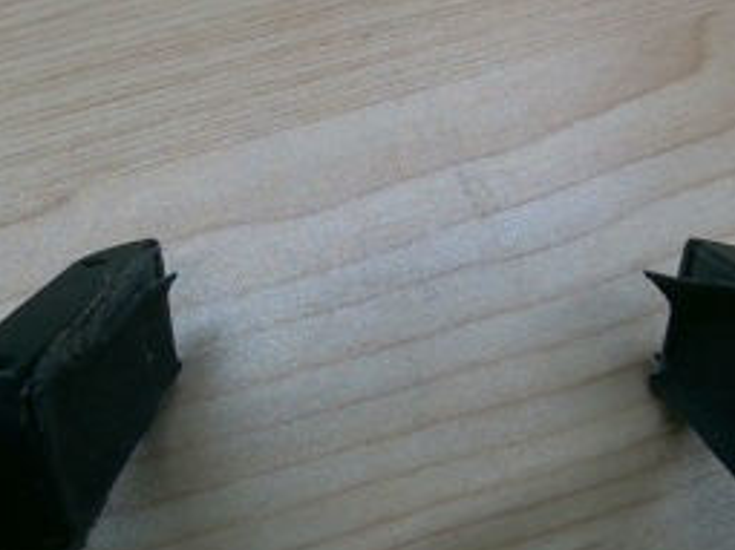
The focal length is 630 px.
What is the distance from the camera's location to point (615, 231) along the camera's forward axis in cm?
11.1

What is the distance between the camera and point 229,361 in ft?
0.331

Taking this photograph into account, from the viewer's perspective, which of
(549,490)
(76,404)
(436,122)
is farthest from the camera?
(436,122)

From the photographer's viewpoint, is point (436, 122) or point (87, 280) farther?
point (436, 122)

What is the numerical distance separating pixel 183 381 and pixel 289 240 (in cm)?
3.0

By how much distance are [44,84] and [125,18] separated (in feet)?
0.074

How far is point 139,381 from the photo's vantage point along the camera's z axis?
8.2 centimetres

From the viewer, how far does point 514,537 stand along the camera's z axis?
3.50 inches

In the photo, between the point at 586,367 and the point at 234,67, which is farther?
the point at 234,67

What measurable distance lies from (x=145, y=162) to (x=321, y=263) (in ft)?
0.131

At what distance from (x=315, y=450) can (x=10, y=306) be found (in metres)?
0.057

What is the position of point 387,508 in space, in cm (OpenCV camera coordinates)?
(0.3, 3.4, 9.1)

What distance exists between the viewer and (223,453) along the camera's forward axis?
0.094 meters

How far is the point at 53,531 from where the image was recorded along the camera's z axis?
65 mm

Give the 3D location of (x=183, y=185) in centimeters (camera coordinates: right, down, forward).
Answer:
(-3.4, -1.6, 11.6)

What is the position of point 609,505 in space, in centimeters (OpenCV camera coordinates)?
(3.6, 3.4, 9.1)

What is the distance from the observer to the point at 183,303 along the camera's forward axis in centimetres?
10.6

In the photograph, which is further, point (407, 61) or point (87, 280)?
point (407, 61)

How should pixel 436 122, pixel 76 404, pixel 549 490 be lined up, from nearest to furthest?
1. pixel 76 404
2. pixel 549 490
3. pixel 436 122

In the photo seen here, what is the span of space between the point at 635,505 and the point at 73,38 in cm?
13.7

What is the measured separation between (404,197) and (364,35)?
41 mm

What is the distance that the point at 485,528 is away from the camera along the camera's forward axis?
0.089 meters

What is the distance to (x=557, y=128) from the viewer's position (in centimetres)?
12.1
